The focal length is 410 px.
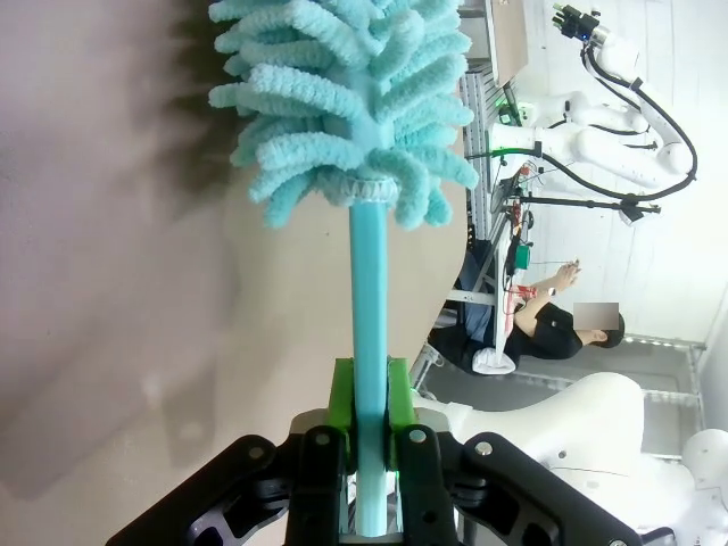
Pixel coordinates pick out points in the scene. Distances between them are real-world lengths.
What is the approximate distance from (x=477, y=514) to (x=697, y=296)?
3480 millimetres

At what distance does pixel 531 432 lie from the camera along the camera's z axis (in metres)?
0.390

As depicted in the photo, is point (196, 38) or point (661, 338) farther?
point (661, 338)

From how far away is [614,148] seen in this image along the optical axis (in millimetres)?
1012

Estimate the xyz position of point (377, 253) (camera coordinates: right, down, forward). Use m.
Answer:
(0.001, -0.011, 0.110)

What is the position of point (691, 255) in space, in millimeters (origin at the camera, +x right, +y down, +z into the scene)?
(2334, -268, 2368)

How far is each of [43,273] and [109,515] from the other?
81 mm

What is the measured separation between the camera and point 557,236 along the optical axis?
264.6 cm

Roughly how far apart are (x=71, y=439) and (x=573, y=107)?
1.915m

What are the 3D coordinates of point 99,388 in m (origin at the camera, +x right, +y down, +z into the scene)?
(-0.081, 0.029, 0.102)

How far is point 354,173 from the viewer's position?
104 millimetres

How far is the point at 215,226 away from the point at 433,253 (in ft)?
0.836

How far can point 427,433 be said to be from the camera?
10.6 centimetres

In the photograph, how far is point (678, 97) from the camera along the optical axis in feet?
6.218

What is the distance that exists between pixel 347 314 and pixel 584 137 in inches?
44.29

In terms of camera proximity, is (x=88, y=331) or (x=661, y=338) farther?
(x=661, y=338)

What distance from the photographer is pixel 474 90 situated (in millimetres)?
1081

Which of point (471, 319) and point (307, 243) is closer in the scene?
point (307, 243)

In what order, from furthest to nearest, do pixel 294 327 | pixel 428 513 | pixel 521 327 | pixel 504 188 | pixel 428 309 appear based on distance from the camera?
pixel 521 327 > pixel 504 188 > pixel 428 309 > pixel 294 327 > pixel 428 513

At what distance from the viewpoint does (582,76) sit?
1.907 meters

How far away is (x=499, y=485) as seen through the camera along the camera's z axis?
90mm

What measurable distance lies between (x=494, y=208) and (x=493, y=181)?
0.137m

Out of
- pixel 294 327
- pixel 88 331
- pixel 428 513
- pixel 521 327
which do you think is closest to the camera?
pixel 428 513
